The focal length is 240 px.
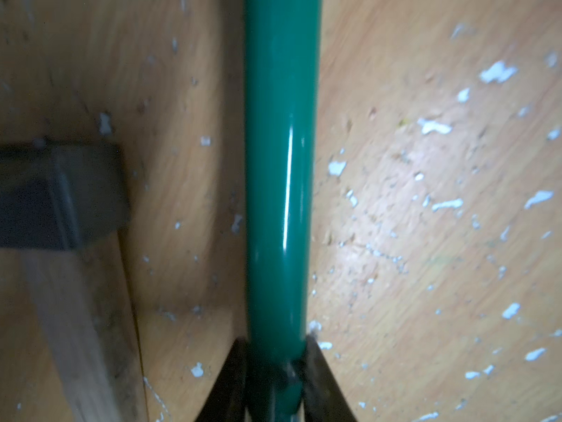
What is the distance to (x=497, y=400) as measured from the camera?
0.133m

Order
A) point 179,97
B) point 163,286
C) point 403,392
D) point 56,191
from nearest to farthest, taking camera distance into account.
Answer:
point 56,191 → point 179,97 → point 163,286 → point 403,392

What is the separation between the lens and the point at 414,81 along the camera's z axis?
87 mm

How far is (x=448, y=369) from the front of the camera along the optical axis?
0.126 metres

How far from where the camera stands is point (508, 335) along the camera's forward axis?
0.394 ft

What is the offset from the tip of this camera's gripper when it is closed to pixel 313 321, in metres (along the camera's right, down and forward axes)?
(0.021, -0.001, 0.020)

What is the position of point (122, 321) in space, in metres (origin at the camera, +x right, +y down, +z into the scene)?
(-0.069, 0.045, 0.098)

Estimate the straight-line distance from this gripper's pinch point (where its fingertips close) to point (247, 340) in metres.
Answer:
0.013

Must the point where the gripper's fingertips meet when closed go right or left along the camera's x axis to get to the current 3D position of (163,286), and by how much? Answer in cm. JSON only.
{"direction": "left", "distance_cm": 5.0}

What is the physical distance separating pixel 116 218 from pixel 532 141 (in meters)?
0.158

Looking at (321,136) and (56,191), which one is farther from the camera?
(321,136)

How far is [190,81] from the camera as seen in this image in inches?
3.31

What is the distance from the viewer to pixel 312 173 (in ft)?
0.263

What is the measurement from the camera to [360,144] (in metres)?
0.092

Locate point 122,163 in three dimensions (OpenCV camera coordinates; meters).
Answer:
(-0.063, -0.018, 0.090)

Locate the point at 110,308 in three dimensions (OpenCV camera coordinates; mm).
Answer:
(-69, 37, 91)

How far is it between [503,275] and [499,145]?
2.16 inches

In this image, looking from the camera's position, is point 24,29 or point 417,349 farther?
point 417,349

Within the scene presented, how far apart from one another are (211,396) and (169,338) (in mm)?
68

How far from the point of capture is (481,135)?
0.304 feet

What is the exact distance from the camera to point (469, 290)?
0.112m

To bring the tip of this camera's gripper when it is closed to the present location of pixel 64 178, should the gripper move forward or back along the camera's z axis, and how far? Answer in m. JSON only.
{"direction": "back", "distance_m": 0.029}

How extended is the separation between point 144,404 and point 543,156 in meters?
0.209

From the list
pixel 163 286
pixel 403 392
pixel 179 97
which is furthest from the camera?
pixel 403 392

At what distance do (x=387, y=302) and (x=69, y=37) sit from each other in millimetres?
161

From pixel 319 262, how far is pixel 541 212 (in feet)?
0.300
